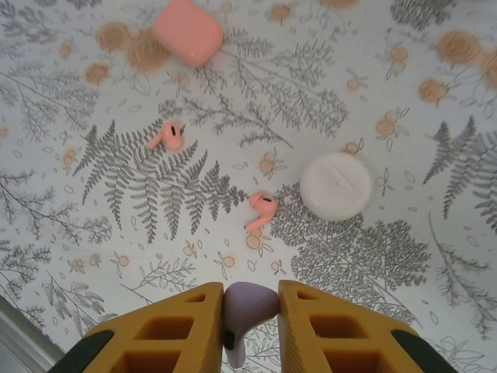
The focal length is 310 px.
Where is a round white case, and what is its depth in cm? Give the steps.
Pixel: (336, 184)
Endpoints: (304, 201), (368, 172)
Apparent span = sqrt((368 - 304)**2 + (201 - 172)**2) = 70 px
Physical span ~ 4.9 cm
Depth = focal length * physical span / apparent span = 310 * 4.9 / 70 = 21.7 cm
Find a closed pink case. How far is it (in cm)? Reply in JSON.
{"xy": [188, 31], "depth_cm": 25.0}
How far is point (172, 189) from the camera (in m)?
0.254
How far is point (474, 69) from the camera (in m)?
0.228
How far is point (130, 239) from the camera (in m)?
0.254
